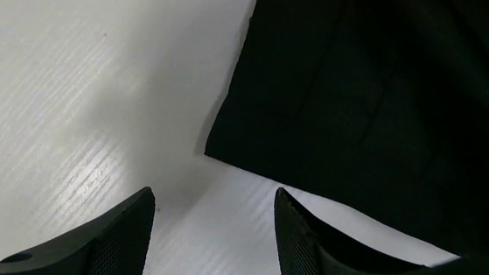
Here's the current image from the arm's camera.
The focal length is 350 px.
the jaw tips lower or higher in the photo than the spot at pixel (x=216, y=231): higher
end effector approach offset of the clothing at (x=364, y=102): 6 centimeters
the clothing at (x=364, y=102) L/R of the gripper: right
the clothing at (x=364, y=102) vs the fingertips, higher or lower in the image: higher
